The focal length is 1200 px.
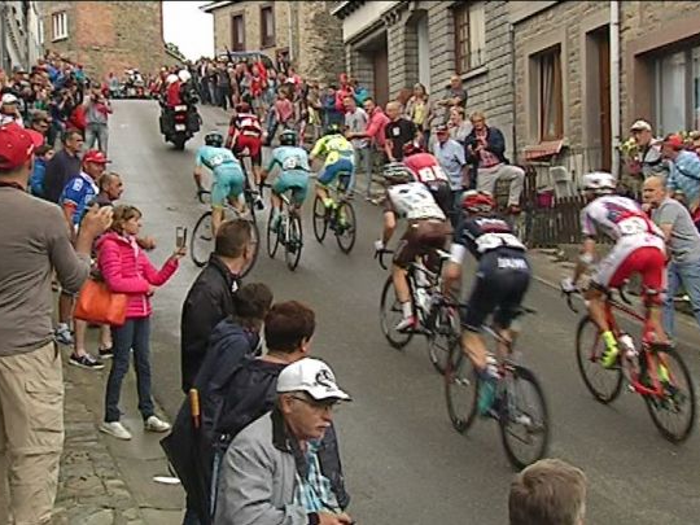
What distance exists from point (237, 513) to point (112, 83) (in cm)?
5045

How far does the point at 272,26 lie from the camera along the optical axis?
59.0 m

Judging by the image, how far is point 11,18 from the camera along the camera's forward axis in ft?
112

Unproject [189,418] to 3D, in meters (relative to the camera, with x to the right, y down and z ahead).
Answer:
(-0.72, 0.70, 5.37)

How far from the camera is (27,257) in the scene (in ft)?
19.1

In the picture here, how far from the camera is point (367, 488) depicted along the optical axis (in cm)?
764

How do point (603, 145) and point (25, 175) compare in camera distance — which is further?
point (603, 145)

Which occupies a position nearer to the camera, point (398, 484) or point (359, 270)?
point (398, 484)

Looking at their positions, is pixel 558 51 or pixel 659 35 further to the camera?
pixel 558 51

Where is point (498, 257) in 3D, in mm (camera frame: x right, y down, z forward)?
(1039, -36, 8353)

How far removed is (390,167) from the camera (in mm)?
11791

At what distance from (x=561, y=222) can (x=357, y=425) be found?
860 centimetres

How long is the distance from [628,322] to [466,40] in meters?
18.5

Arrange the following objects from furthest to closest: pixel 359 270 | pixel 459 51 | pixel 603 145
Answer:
pixel 459 51, pixel 603 145, pixel 359 270

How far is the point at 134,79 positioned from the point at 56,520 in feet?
157

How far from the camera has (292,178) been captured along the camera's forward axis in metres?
14.7

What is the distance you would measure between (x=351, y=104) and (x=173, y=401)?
18.0 m

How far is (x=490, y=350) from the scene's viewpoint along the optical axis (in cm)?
842

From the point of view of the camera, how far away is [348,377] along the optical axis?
10.4 metres

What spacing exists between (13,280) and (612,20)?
15098 mm

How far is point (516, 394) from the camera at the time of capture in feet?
25.9

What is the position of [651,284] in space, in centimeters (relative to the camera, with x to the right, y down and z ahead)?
(223, 16, 879)

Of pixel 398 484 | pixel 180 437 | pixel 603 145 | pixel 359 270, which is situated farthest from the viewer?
pixel 603 145
